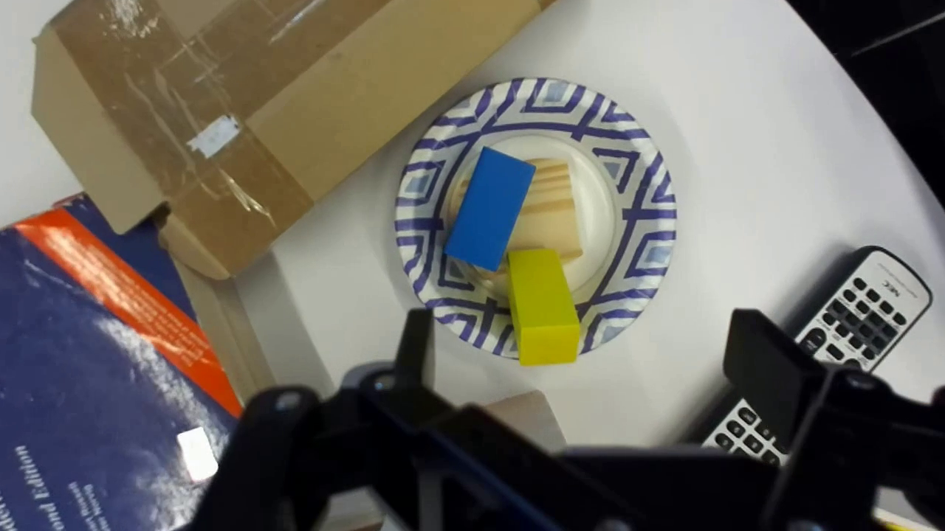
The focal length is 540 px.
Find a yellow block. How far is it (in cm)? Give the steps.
Location: (544, 296)
Opposite edges: (512, 312), (572, 302)
Span in pixels = √((572 - 512)² + (312 - 302)²) = 61 px
Actual span ≈ 3.1 cm
Depth = focal length · actual span / span in pixels = 540 · 3.1 / 61 = 27.4 cm
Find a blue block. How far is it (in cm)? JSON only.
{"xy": [491, 209], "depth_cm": 28.0}
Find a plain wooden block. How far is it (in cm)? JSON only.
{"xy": [551, 213], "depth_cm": 31.0}
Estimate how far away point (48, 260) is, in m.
0.27
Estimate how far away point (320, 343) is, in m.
0.32
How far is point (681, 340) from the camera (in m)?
0.33
